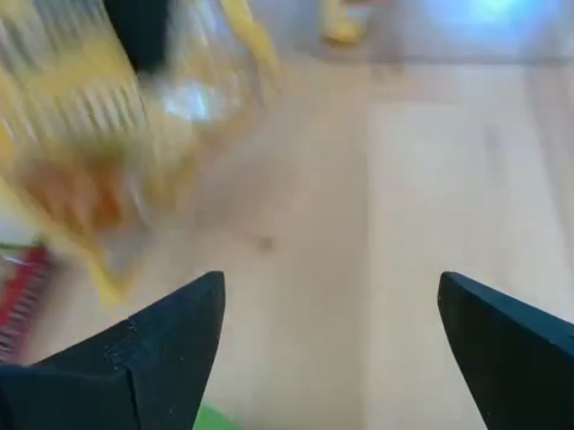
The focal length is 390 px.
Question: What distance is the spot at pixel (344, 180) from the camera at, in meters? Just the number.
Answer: 0.208

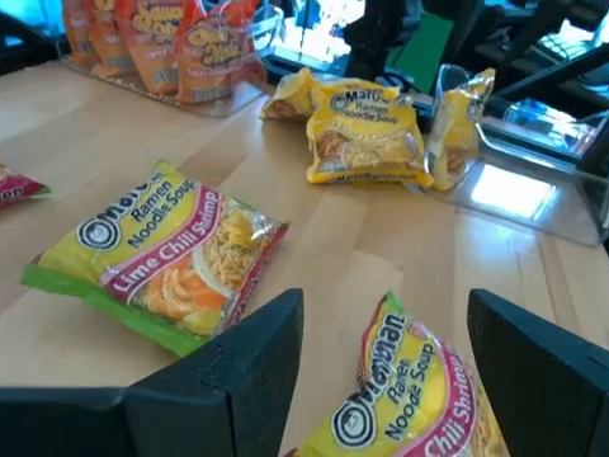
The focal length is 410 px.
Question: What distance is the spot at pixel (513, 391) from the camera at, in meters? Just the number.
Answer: 0.078

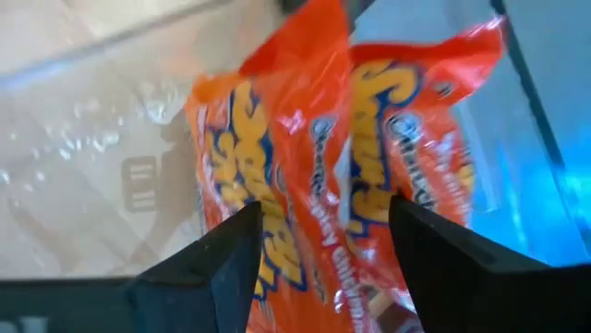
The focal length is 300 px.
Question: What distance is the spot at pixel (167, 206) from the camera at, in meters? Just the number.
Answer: 0.166

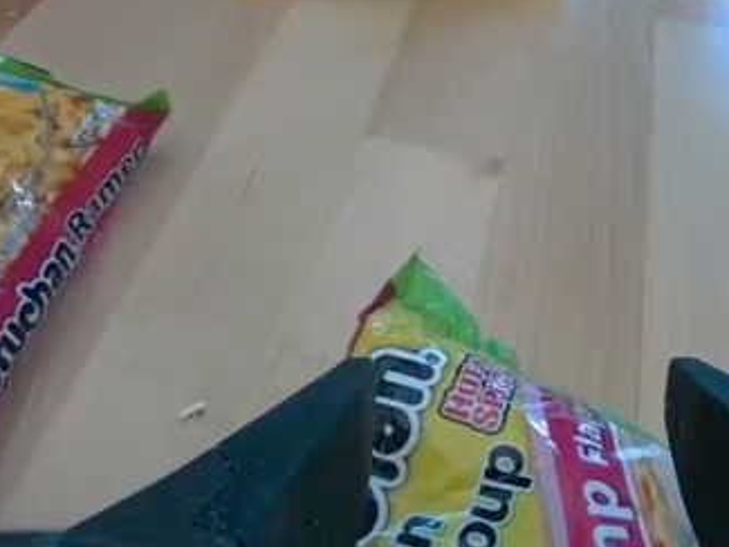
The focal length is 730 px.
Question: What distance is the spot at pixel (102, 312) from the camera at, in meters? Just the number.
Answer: 0.206

